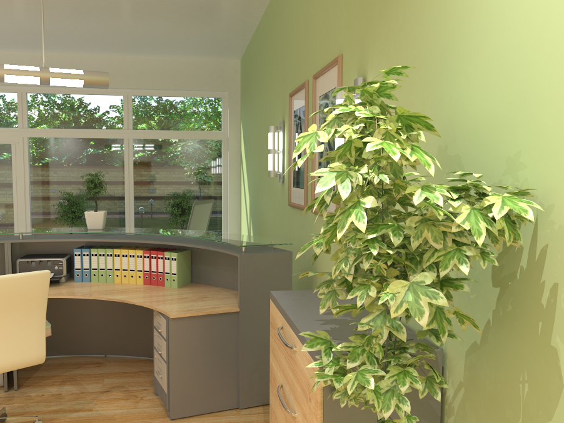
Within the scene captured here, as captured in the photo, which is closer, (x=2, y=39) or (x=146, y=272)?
(x=146, y=272)

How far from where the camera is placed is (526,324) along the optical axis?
5.12 feet

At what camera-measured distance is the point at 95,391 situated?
13.3 feet

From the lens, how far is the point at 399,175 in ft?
4.82

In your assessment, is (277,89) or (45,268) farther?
(277,89)

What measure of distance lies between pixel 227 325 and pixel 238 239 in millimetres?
656

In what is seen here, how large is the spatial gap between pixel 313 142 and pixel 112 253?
3.36 metres

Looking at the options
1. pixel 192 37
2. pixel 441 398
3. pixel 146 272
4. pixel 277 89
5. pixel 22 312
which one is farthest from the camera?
pixel 192 37

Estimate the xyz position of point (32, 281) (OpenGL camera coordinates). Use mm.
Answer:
(-1431, -401, -3137)

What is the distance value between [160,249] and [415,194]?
3.54 meters

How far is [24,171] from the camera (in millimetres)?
8827

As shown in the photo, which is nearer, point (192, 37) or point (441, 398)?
point (441, 398)

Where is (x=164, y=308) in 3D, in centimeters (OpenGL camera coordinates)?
(-79, -65, -369)

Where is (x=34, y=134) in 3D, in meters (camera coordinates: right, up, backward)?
(-3.96, 1.23, -8.82)

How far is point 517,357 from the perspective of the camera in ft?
5.26

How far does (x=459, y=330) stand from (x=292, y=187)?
302cm

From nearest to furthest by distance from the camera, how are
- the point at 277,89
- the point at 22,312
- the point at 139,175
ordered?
the point at 22,312 → the point at 277,89 → the point at 139,175

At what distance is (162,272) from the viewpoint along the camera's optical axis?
443 cm

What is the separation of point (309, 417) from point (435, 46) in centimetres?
148

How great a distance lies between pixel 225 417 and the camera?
3.65 meters

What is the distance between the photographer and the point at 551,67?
4.78 feet

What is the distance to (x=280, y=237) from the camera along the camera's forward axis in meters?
5.50

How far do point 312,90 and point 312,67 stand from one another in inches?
8.6
